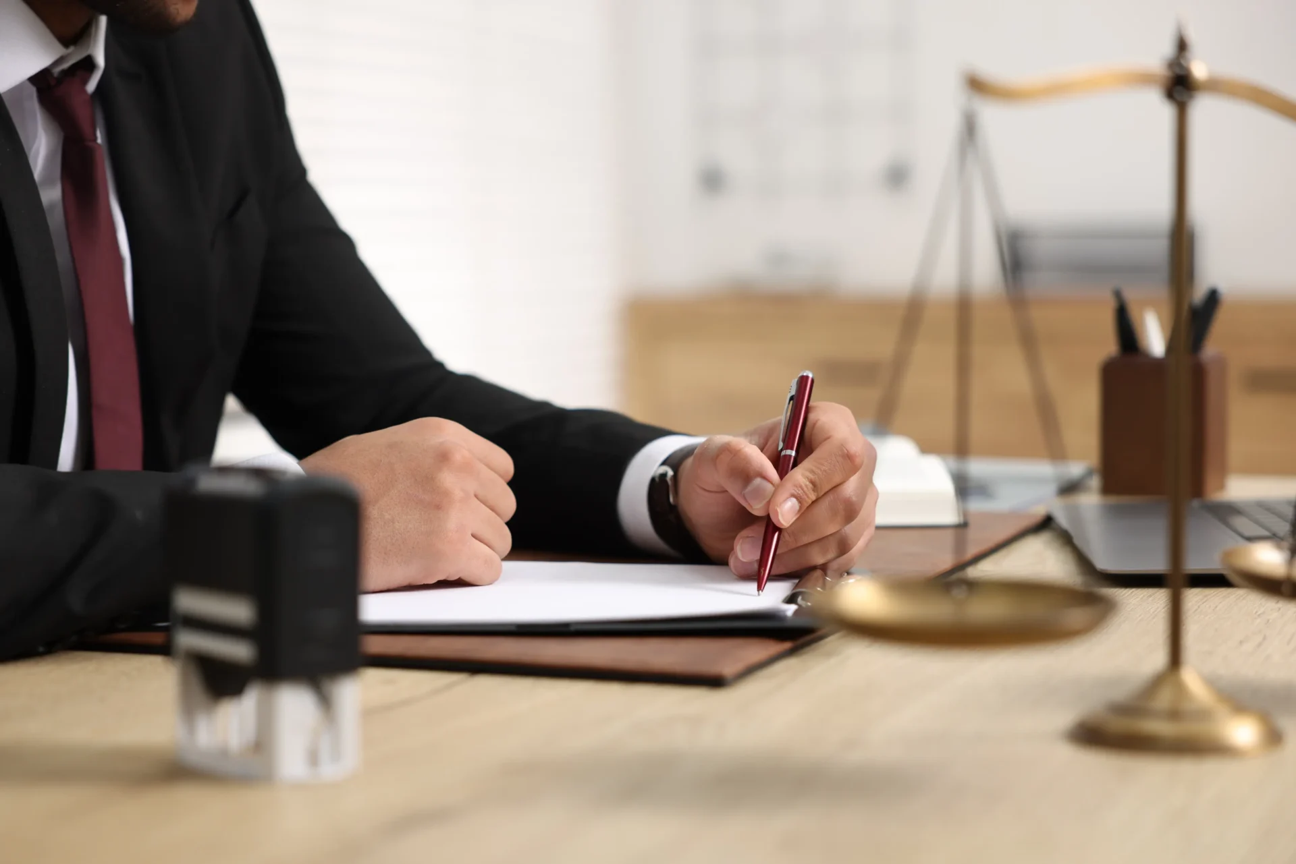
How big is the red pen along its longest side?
About 0.5 feet.
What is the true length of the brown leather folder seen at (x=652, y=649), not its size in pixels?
I'd say 1.6 feet.
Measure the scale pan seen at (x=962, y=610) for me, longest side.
About 0.4 feet, I think.
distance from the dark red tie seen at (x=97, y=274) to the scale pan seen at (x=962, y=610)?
Roughly 2.8 feet.
